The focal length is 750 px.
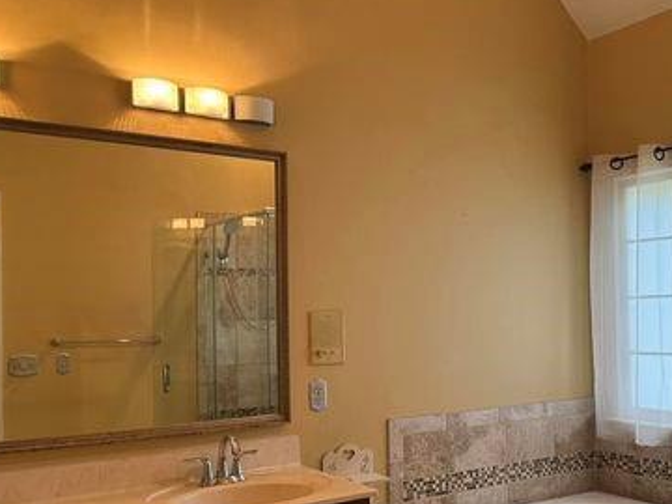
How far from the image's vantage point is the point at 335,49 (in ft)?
10.0

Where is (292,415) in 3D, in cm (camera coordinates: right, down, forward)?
(-16, 61, 281)

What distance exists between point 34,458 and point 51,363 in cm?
29

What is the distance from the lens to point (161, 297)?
2623 millimetres

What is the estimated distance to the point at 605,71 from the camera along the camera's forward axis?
3712 mm

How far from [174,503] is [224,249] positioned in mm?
893

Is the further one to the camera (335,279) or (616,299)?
(616,299)

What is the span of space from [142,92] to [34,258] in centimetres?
65

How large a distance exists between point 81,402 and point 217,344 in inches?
19.1

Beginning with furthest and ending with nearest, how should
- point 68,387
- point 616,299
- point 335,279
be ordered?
point 616,299, point 335,279, point 68,387

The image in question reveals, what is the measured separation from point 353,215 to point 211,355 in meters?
0.80

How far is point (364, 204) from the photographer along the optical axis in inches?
121

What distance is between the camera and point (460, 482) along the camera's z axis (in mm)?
3155

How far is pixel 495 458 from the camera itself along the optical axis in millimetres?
3268

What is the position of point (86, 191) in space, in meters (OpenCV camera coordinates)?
(-0.80, -0.19, 2.55)

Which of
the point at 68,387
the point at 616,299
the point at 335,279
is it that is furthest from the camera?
the point at 616,299

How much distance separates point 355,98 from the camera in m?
3.09

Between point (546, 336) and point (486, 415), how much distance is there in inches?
20.8

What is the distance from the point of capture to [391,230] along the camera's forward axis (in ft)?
10.2

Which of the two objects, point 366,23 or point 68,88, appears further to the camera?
point 366,23

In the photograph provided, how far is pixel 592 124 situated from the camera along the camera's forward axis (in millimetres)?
3775

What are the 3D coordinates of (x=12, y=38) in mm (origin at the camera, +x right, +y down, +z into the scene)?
(-977, -643, 2476)

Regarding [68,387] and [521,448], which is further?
[521,448]
